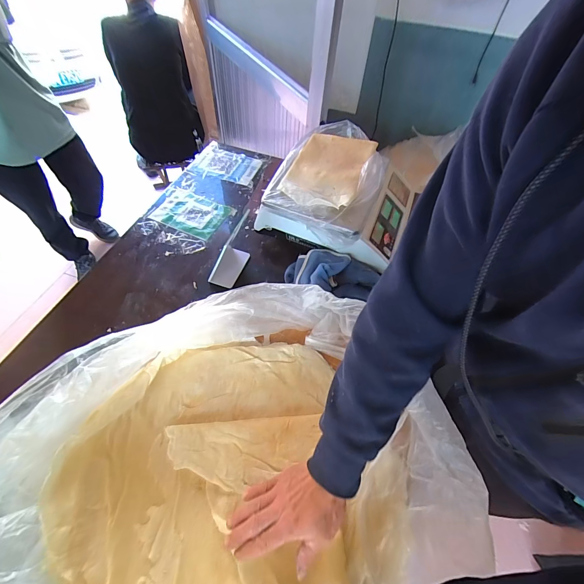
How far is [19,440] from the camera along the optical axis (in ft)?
1.389

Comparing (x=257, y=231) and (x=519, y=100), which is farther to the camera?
(x=257, y=231)

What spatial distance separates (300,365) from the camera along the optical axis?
0.590m

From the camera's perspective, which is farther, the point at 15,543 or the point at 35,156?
the point at 35,156

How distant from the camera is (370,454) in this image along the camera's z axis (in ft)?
1.234

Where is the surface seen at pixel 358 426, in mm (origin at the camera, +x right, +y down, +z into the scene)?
(79, 159, 368)

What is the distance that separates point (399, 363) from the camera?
349 mm

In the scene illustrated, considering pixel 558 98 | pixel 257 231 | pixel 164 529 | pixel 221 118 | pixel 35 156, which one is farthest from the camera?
pixel 221 118

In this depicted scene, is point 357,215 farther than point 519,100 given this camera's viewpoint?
Yes

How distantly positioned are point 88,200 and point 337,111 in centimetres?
122.4

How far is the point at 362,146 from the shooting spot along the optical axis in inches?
31.06

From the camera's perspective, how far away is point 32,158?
106.5 centimetres

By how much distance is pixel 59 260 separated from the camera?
1532mm

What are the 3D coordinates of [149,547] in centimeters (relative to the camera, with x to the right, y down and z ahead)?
(-19.3, 34.6, 42.2)

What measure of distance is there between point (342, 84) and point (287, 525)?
142.1 cm

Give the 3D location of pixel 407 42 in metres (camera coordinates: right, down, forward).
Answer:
(0.421, -0.910, 1.138)

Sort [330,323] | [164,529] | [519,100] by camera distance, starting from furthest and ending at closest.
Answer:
[330,323] > [164,529] > [519,100]

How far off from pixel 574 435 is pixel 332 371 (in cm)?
38.8

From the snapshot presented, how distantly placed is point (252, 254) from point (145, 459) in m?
0.466

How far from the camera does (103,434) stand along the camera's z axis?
0.477 m

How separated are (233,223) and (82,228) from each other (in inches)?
49.49

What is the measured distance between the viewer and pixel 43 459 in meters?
0.433

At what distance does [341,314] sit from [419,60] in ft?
3.995
